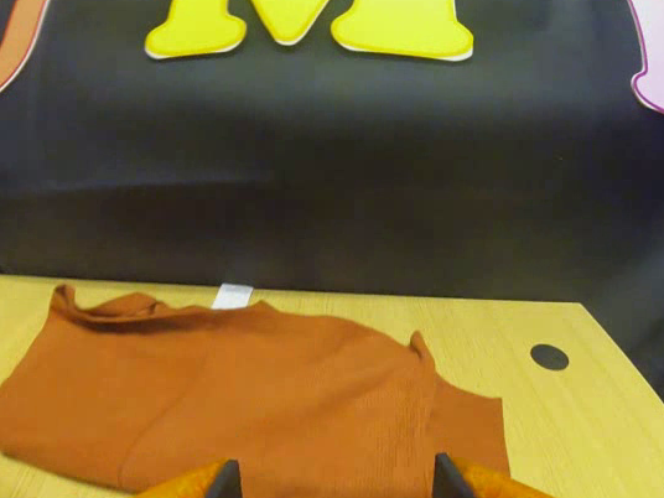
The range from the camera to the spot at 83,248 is 0.52m.
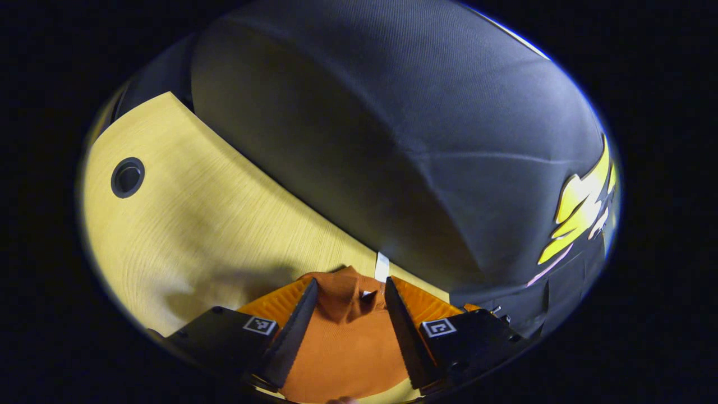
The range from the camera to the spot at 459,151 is 0.13m.
